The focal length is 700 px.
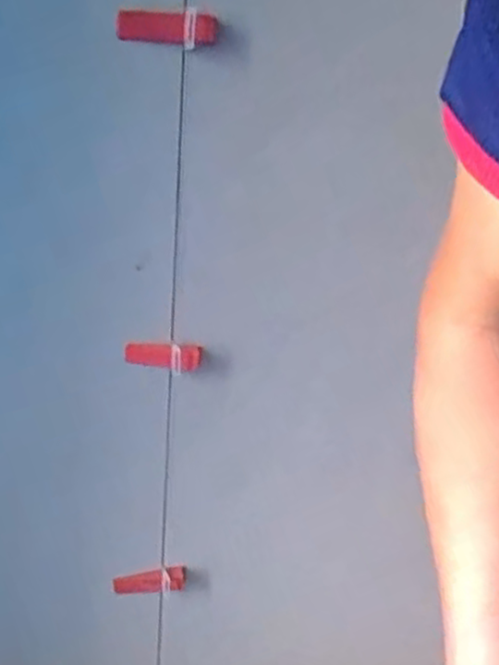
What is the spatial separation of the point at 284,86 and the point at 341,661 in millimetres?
604

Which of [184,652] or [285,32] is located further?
[184,652]

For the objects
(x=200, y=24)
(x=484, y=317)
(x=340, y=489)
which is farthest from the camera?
(x=340, y=489)

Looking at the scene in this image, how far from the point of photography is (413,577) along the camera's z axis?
76.0 centimetres

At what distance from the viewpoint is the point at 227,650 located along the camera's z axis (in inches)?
30.09

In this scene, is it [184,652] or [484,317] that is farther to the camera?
[184,652]

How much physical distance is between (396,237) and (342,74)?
162mm

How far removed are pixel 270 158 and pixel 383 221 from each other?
0.439 feet

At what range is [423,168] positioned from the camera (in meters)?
0.693

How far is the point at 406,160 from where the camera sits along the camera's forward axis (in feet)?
2.252

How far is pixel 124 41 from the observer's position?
0.539 m

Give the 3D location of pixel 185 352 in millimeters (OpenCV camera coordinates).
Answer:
(-59, 18, 626)

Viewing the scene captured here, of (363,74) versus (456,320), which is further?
(363,74)

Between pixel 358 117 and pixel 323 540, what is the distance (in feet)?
1.385

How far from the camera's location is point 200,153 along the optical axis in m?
0.593

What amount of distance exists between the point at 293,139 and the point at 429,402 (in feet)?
1.003

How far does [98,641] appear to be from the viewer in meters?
0.735

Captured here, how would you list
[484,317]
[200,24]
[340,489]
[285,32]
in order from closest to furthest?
[484,317]
[200,24]
[285,32]
[340,489]

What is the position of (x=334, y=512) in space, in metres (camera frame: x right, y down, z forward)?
(0.085, 0.187, 0.740)

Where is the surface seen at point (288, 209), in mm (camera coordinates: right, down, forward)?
(33, -112, 652)

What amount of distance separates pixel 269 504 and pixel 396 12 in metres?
0.475

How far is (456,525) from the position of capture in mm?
411

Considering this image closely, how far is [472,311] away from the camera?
0.392 m
